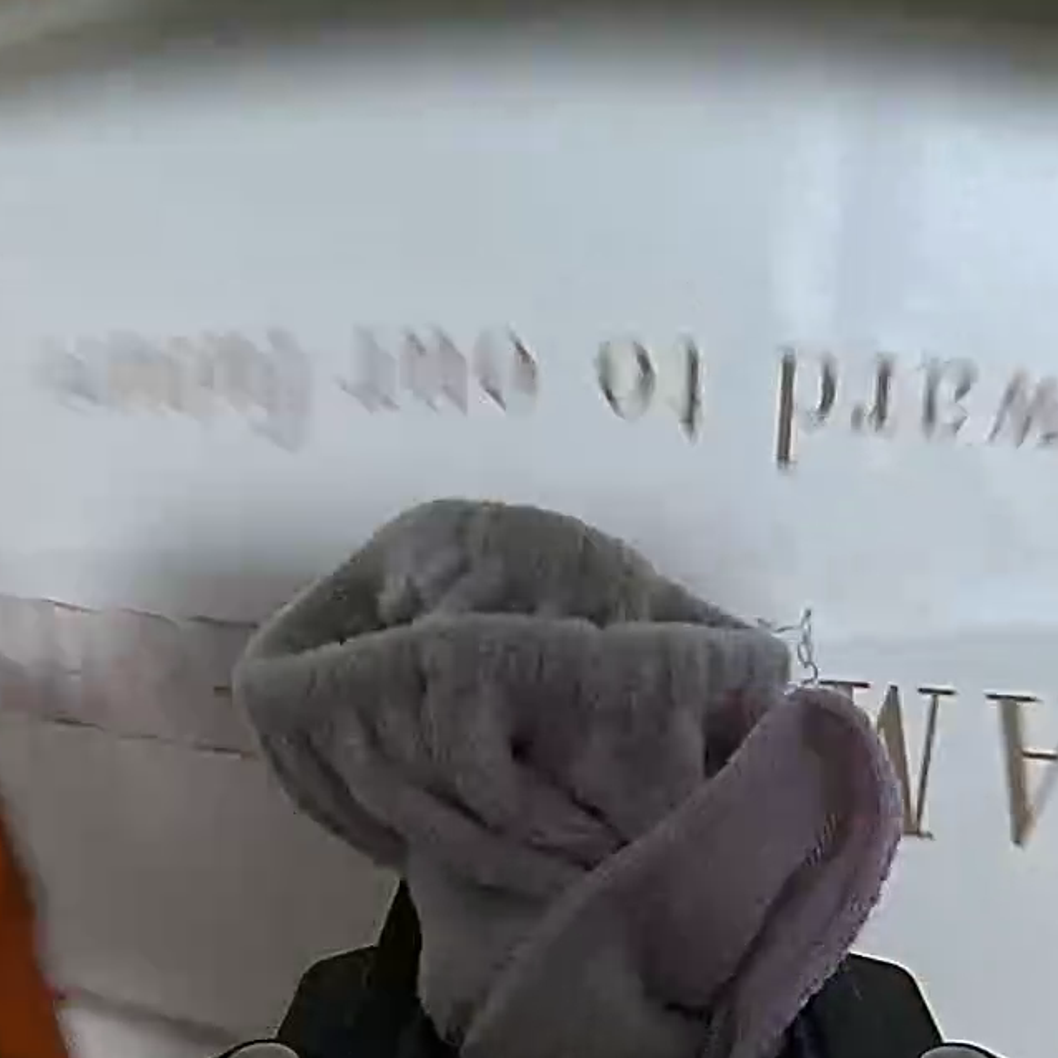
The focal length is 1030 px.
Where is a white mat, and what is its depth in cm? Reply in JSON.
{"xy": [946, 252], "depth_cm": 15.1}
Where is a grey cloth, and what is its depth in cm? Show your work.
Location: (597, 816)
Endpoints: (417, 974), (900, 808)
Size in the image = √((900 − 417)² + (974 − 808)²) = 511 px
True size ≈ 4.6 cm
Distance = focal length × true size / size in the image = 1030 × 4.6 / 511 = 9.3 cm
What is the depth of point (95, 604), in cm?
19.1
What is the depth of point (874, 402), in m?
0.16
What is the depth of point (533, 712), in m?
0.09
